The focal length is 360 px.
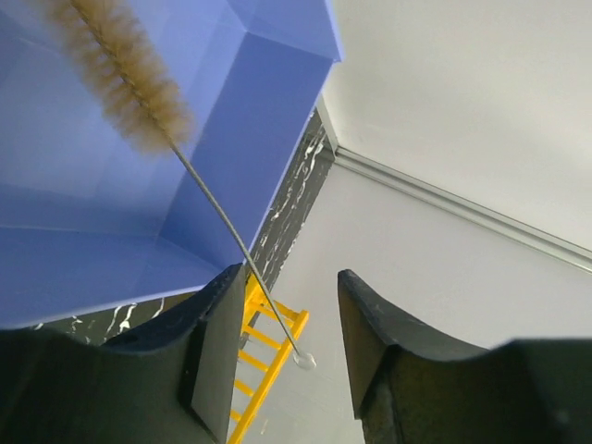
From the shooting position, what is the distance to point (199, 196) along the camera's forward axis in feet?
0.82

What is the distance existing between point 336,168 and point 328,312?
27.9 centimetres

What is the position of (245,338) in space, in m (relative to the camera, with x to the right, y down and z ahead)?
(-0.092, 0.201, 0.641)

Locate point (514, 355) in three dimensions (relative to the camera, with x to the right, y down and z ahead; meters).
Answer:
(0.024, 0.014, 0.039)

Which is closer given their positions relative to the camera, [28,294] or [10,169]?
[28,294]

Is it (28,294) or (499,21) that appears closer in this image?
(28,294)

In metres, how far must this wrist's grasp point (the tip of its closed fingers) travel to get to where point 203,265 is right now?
0.11

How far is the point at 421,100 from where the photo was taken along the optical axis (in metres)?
0.37

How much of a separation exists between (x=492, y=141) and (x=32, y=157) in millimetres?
400

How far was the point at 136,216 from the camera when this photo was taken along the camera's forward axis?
0.766ft

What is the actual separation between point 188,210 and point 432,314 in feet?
1.76

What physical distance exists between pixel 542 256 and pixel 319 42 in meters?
0.60

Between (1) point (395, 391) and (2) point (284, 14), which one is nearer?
(1) point (395, 391)

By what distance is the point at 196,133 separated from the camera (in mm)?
248

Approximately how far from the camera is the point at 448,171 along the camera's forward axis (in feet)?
1.76

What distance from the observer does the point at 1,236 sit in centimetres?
14.8

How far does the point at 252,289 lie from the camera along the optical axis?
1.659 feet

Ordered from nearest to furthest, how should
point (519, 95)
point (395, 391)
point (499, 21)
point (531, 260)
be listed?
point (395, 391) < point (499, 21) < point (519, 95) < point (531, 260)

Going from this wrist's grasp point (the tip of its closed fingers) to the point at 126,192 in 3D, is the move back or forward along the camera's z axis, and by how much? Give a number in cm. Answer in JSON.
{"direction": "forward", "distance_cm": 6.7}

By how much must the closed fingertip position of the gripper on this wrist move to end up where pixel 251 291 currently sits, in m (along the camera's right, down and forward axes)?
(-0.063, 0.073, 0.355)

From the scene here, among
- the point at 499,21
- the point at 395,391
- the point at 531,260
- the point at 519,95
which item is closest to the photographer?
the point at 395,391

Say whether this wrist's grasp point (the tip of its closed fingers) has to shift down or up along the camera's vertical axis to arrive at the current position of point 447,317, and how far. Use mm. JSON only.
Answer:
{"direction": "down", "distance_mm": 146}

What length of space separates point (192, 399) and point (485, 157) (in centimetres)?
44.9

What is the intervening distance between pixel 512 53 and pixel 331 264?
0.50 m

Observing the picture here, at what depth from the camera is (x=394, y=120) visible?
17.95 inches

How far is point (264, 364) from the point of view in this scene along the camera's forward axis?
0.51 meters

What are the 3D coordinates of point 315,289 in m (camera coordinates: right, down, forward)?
(0.036, 0.123, 0.698)
